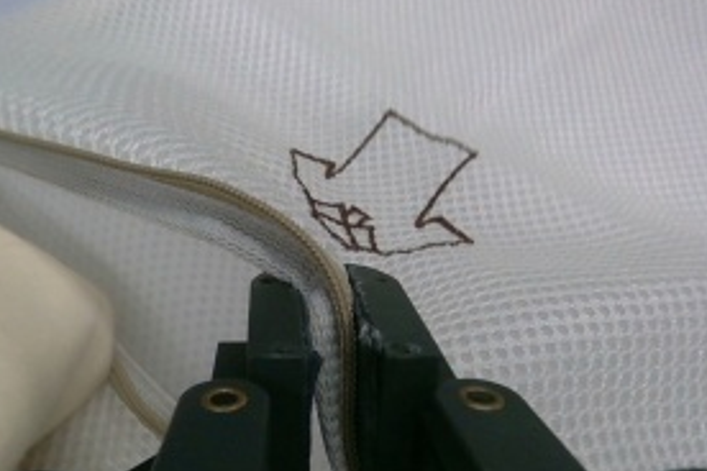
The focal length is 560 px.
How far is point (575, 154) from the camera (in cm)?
21.5
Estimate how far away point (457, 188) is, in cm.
20.1
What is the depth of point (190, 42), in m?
0.226
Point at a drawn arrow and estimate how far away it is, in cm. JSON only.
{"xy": [388, 183], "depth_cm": 20.2}
